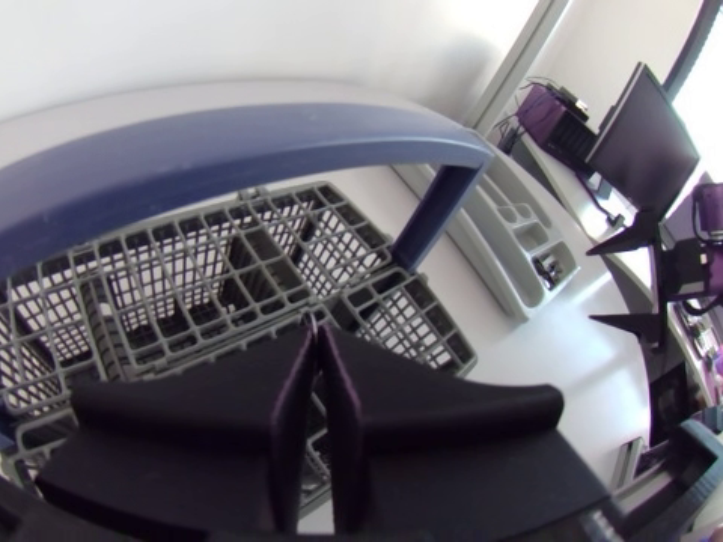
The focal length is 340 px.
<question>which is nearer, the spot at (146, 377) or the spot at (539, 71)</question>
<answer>The spot at (146, 377)</answer>
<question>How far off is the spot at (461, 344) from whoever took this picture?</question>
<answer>~7.2 in</answer>
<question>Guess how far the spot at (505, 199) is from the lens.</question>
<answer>~22.9 in</answer>
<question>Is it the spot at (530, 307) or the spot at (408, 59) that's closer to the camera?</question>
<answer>The spot at (530, 307)</answer>
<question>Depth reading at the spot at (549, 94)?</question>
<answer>~41.6 in</answer>
